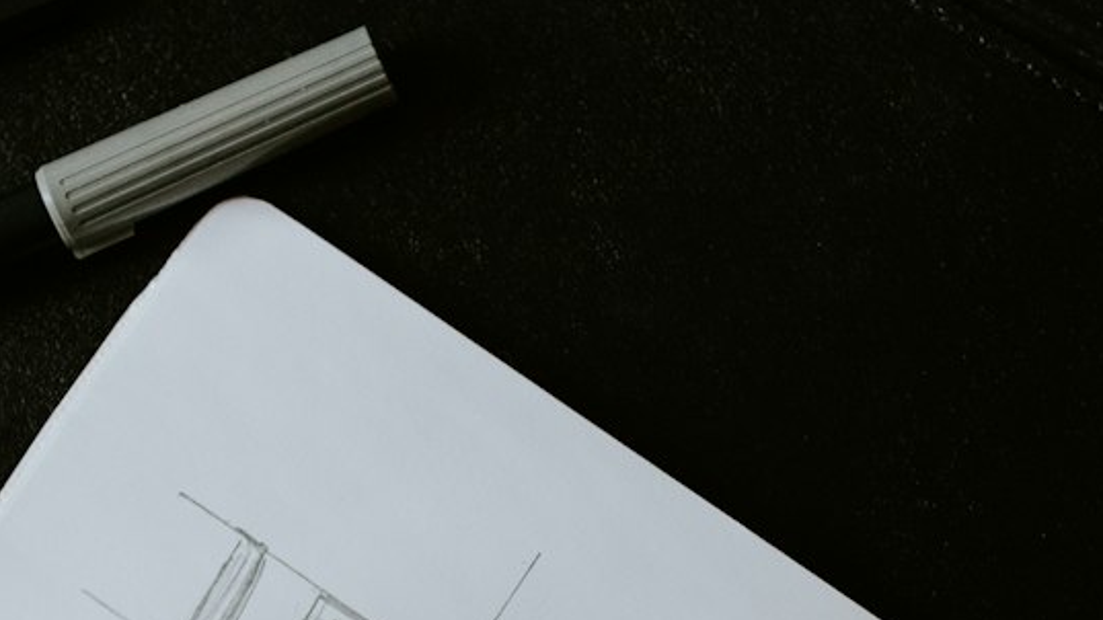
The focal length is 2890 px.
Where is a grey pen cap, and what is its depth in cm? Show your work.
Pixel: (210, 140)
Endpoints: (50, 214), (381, 62)
Size in pixels = √((381 − 50)² + (214 − 62)²) = 364 px
Physical size ≈ 4.9 cm
Distance = focal length × physical size / size in pixels = 2890 × 4.9 / 364 = 38.9 cm
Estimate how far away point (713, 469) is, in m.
0.40
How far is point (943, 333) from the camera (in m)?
0.40
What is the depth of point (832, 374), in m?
0.40
